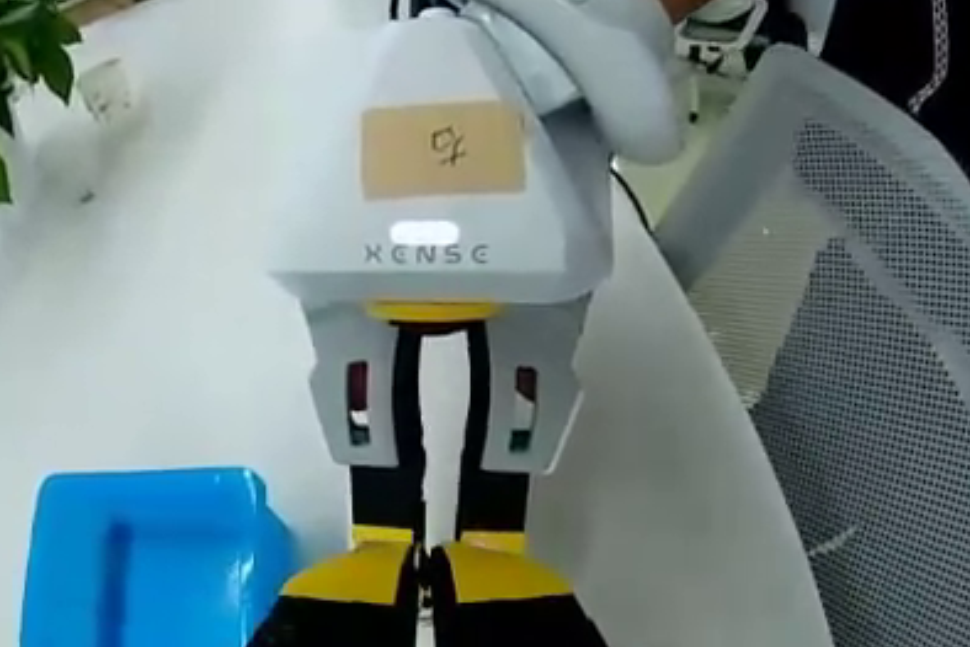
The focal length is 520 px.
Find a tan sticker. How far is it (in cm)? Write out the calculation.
Position in the image: (429, 148)
Edges: (363, 153), (523, 145)
Apparent size = √((523 - 363)² + (153 - 145)²) = 160 px
Physical size ≈ 2.5 cm
Distance = focal length × physical size / apparent size = 520 × 2.5 / 160 = 8.1 cm
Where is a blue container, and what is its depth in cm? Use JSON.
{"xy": [156, 567], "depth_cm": 21.3}
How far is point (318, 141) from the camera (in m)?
0.081
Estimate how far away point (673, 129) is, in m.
0.077
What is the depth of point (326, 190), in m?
0.080
